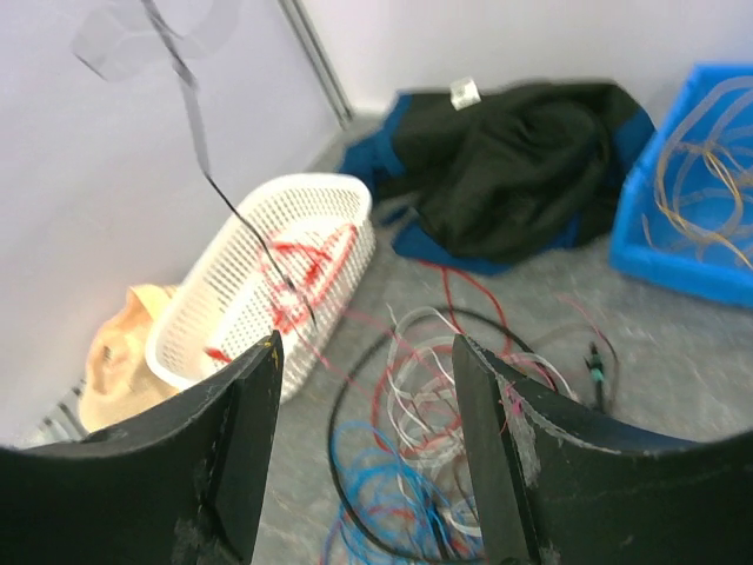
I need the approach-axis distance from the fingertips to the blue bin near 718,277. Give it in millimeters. 191 mm
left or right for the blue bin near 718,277 right
